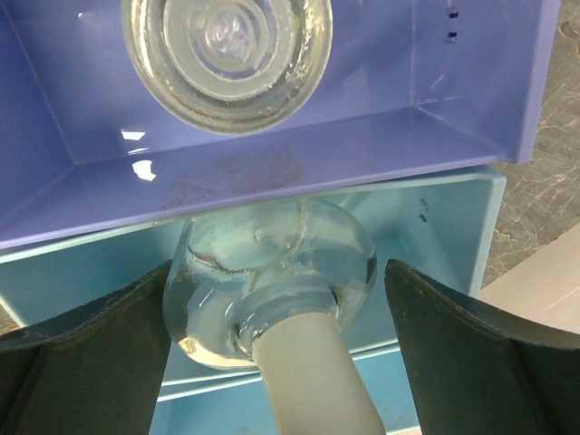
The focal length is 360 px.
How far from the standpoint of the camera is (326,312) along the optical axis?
106 millimetres

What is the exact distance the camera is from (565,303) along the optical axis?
25.2cm

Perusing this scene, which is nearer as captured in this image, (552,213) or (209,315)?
(209,315)

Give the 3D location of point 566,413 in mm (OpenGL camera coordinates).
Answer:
(45, -32, -57)

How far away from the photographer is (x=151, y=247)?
0.19m

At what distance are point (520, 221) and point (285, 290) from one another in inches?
7.19

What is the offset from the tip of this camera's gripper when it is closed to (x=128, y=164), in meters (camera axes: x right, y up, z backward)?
(-0.068, 0.044, -0.005)

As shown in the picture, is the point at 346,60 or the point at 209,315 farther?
the point at 346,60

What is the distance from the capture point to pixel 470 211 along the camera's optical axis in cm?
12.2

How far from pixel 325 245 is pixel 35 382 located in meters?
0.08

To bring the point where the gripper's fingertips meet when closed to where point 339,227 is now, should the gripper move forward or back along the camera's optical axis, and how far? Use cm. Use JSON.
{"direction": "back", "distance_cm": 3.2}

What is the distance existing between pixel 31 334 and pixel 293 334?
6.0 cm

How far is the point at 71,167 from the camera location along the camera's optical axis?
0.514ft

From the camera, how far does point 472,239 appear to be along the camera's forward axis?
123mm

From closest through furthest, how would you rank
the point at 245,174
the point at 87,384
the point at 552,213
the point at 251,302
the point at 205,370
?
the point at 87,384 → the point at 251,302 → the point at 245,174 → the point at 205,370 → the point at 552,213

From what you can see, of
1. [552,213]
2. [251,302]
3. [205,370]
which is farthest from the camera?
[552,213]

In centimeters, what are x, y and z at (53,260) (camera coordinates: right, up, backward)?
(-9.3, -1.7, -13.8)

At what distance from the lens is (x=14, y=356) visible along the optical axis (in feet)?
0.19

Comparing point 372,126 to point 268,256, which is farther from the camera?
point 372,126

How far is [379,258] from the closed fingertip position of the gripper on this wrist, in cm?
7.0

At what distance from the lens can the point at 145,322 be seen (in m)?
0.11

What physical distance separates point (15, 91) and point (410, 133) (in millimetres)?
149

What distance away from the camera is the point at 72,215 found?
11.7 centimetres

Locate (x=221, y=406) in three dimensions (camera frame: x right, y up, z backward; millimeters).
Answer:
(-39, -110, -206)

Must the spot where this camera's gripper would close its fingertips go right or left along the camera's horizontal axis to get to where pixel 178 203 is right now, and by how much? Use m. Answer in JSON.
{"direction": "left", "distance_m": 0.033}

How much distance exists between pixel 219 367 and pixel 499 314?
87mm

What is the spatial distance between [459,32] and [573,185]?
148 millimetres
